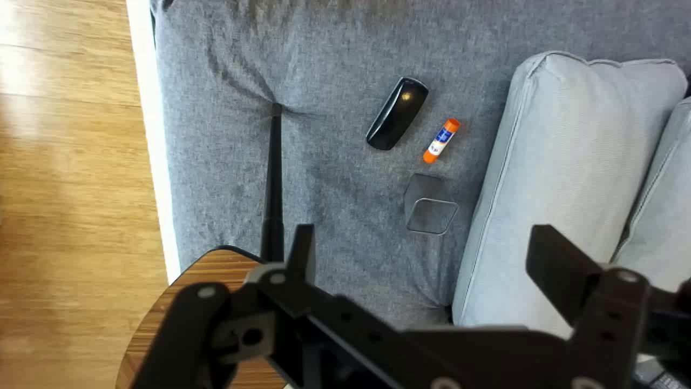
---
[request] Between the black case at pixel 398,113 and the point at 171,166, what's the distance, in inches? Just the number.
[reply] 19
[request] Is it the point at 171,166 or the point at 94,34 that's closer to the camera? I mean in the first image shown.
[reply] point at 171,166
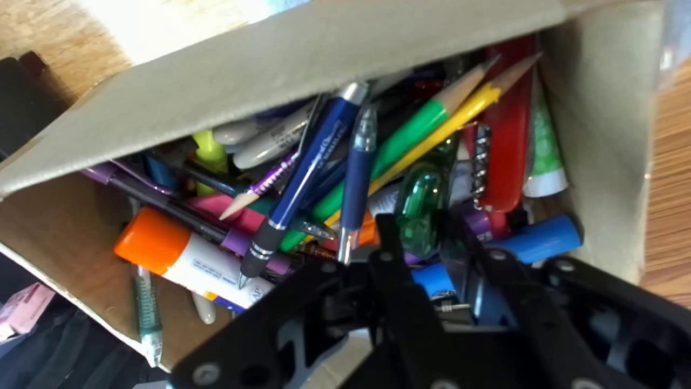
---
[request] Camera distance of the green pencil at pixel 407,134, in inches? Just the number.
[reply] 6
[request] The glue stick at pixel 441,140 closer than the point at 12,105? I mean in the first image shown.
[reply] yes
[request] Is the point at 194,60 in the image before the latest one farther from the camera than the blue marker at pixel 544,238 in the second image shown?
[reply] yes
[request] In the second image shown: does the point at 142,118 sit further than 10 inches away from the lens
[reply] no
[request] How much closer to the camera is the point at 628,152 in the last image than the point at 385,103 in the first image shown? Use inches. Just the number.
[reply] 26
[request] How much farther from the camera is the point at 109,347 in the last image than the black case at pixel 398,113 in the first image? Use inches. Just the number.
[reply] 24
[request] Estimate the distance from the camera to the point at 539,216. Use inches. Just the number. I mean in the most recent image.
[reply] 8
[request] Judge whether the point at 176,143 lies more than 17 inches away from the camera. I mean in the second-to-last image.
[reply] yes
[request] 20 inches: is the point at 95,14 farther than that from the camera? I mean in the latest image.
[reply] yes
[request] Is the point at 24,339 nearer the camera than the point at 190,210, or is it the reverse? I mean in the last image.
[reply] point at 190,210
